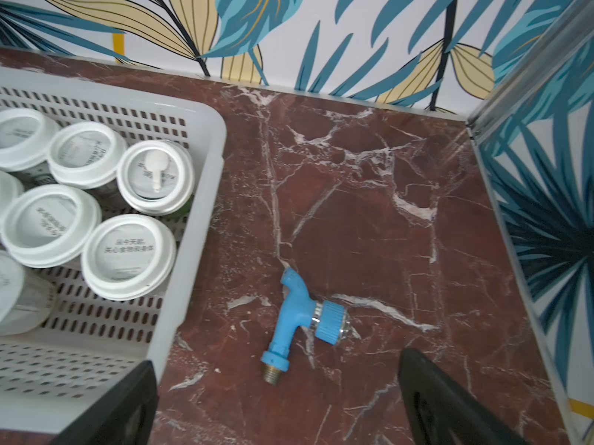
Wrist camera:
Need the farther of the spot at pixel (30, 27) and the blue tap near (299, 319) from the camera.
the spot at pixel (30, 27)
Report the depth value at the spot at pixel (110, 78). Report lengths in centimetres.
around 39.0 centimetres
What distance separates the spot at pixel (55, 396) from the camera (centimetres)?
around 15.2 centimetres
